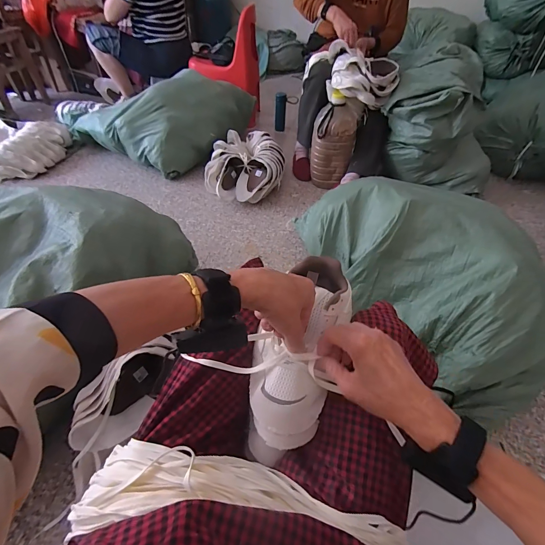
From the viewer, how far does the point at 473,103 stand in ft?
3.871

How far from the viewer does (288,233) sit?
1278 mm

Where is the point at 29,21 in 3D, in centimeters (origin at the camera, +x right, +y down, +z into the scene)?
(-140.5, -145.6, 187.2)

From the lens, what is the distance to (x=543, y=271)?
0.724 m

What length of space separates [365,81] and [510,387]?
3.766 ft

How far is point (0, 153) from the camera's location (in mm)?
1422

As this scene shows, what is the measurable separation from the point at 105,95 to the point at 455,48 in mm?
1987

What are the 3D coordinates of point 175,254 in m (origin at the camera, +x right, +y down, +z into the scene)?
(-0.271, -0.050, 0.899)

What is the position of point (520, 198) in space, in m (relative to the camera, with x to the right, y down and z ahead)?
(1.205, -0.360, 1.504)

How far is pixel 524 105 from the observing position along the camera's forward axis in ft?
4.910

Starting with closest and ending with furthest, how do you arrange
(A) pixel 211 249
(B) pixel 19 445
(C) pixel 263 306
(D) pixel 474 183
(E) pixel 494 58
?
1. (B) pixel 19 445
2. (C) pixel 263 306
3. (A) pixel 211 249
4. (D) pixel 474 183
5. (E) pixel 494 58

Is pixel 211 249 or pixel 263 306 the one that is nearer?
pixel 263 306

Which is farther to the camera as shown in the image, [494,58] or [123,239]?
[494,58]

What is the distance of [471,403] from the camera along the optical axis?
726mm

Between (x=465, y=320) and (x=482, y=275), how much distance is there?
0.123 meters

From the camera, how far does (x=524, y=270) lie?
71.8 centimetres

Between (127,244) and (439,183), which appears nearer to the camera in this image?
(127,244)

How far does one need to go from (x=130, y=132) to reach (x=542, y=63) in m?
2.427

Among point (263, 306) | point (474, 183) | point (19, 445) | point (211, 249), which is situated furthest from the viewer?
point (474, 183)

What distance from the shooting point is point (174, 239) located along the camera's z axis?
91.2 cm

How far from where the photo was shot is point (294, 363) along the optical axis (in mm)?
388

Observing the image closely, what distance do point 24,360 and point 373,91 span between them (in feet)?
4.786

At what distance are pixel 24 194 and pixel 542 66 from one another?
9.001 ft
